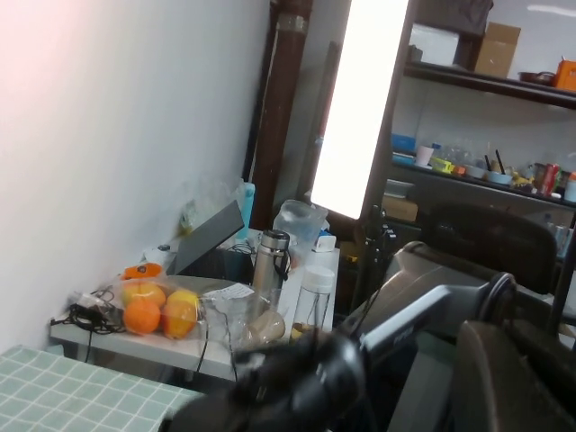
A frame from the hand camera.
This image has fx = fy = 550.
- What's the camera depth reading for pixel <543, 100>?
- 8.7 feet
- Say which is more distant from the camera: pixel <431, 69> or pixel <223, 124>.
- pixel <431, 69>
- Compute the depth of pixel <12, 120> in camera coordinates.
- 2.8 feet
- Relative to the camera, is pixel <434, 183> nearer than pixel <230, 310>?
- no
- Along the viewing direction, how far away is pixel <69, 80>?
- 3.2 feet
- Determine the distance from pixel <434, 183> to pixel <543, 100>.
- 2.1 feet
